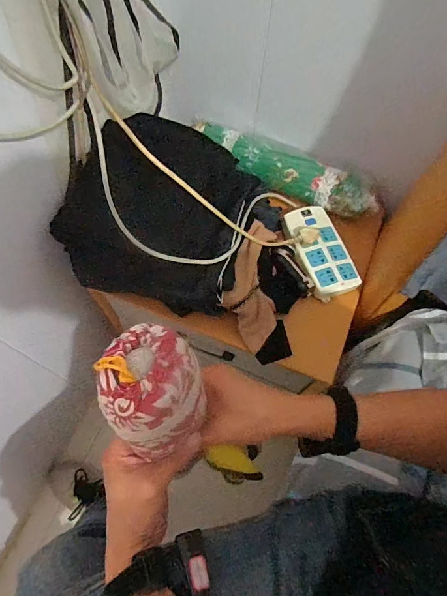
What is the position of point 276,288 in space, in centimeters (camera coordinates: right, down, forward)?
(9.7, -1.5, 68.6)

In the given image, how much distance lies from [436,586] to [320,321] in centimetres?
40.6

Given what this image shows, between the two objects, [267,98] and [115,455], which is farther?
[267,98]

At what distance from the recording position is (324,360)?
649 millimetres

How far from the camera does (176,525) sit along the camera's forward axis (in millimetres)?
508

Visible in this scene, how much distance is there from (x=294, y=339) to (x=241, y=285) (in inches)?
5.74

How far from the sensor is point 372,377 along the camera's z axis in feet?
2.063

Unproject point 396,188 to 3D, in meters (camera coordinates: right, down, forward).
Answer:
(0.321, -0.200, 0.709)

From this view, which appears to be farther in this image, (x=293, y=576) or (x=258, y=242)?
(x=258, y=242)

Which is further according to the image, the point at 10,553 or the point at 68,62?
the point at 10,553

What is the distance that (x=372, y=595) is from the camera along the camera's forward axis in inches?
14.14

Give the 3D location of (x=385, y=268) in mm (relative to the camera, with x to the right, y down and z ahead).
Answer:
(295, -51, 688)

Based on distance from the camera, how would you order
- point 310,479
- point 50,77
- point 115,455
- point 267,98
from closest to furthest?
1. point 115,455
2. point 50,77
3. point 310,479
4. point 267,98

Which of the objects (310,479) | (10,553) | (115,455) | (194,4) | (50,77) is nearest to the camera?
(115,455)

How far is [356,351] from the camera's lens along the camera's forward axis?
66.2cm

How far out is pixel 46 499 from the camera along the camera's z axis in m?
0.910

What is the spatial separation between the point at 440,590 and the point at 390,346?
1.186ft

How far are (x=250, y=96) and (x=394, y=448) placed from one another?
660 millimetres

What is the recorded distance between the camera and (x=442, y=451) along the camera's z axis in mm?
365

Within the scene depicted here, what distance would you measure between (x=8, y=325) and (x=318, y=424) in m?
0.529

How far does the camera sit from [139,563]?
12.92 inches

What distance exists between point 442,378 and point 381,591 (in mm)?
327

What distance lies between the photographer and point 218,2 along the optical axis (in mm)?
630
